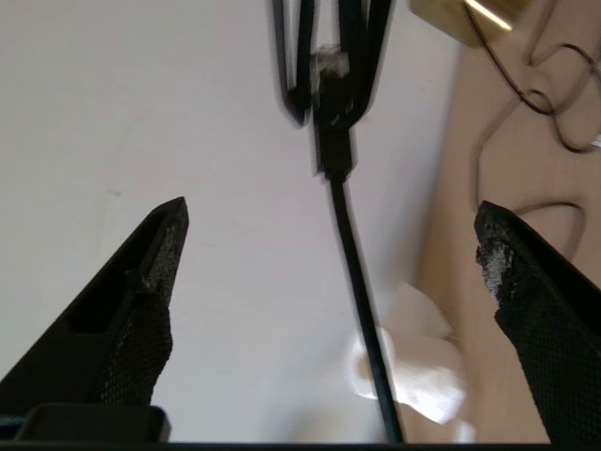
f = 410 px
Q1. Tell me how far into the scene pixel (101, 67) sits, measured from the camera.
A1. Somewhere near 41.2 cm.

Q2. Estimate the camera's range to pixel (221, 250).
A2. Its depth is about 44.1 cm.

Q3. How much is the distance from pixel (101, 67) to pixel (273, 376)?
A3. Estimated: 37.4 cm.

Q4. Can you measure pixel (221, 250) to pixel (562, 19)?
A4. Around 43.6 cm.

